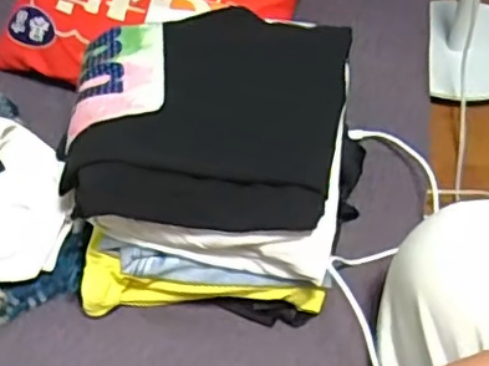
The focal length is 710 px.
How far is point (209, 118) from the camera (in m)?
0.62
